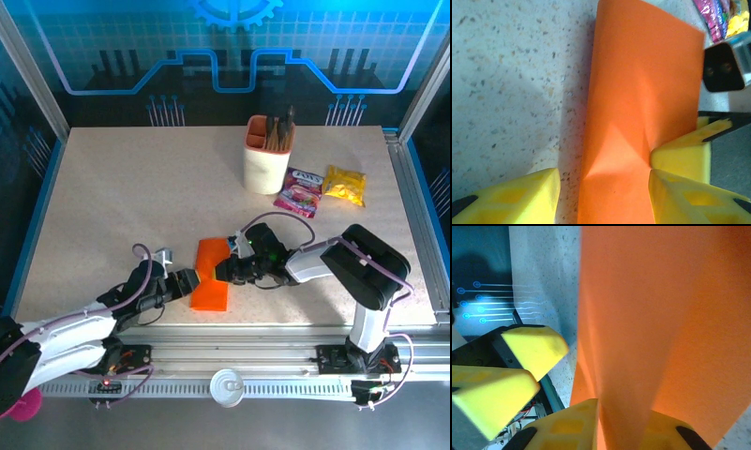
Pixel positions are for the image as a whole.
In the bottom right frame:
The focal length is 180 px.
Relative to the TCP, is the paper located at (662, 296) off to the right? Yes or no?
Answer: yes
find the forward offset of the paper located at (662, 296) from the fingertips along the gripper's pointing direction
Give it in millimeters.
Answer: 18 millimeters
